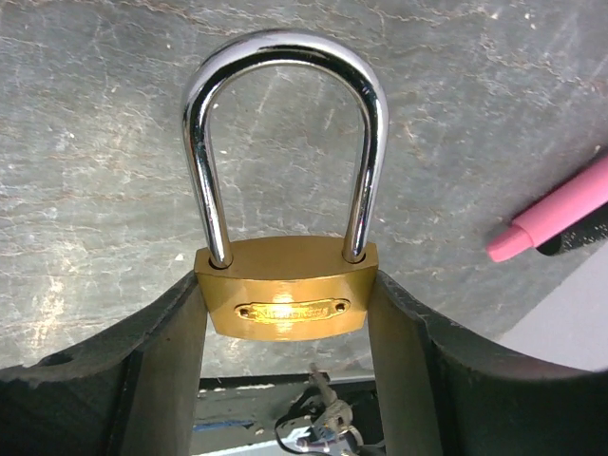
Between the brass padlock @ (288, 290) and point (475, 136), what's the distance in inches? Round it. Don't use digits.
nine inches

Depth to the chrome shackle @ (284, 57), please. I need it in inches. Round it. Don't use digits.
three inches

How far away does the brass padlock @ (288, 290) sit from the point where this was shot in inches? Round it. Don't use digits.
five inches

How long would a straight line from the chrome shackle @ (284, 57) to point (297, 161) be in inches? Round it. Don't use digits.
six inches

